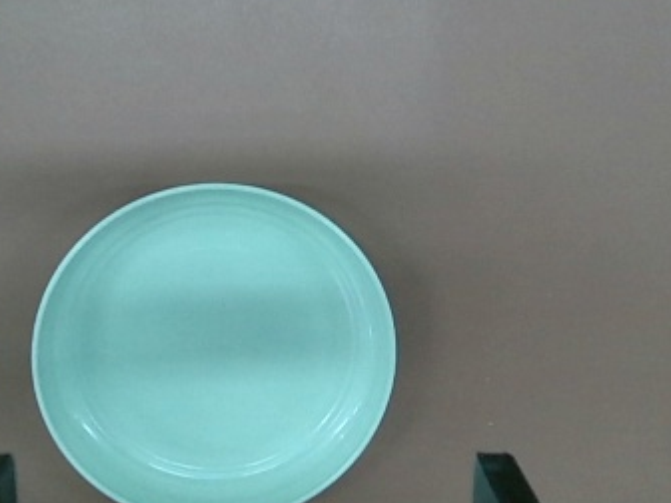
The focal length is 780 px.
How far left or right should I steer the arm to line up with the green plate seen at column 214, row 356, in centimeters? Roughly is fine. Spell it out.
left four centimetres

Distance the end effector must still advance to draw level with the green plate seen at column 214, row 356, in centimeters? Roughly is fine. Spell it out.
twenty-eight centimetres

